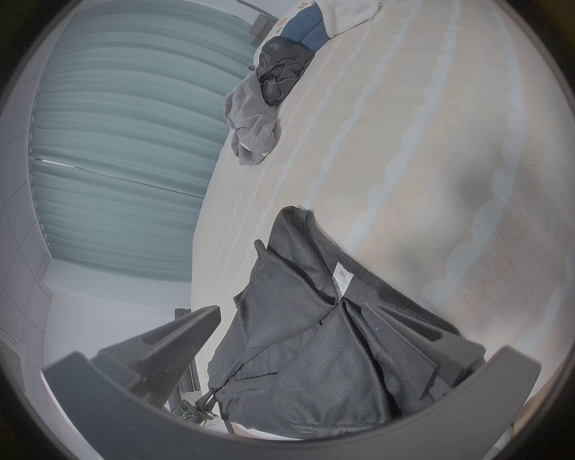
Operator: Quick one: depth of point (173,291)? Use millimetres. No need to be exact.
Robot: 2011
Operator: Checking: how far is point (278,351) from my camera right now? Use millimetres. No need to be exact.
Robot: 157
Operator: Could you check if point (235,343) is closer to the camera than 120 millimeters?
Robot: no
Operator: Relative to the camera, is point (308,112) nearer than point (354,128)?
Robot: no
